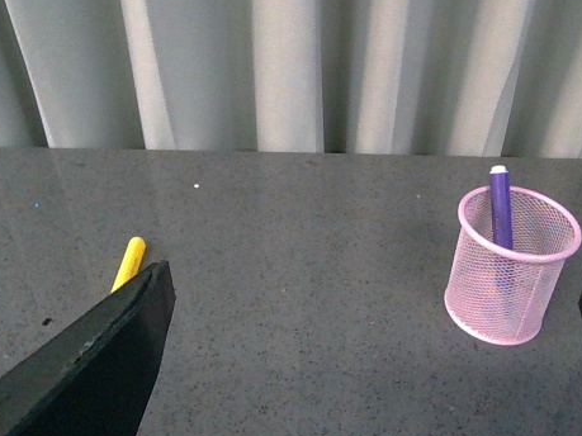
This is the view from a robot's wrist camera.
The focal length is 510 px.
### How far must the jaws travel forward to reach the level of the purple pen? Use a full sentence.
Along the tool axis, the purple pen sits beyond the tool tip by 27.0 cm.

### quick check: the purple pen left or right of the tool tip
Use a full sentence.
In the photo, the purple pen is found to the right of the gripper.

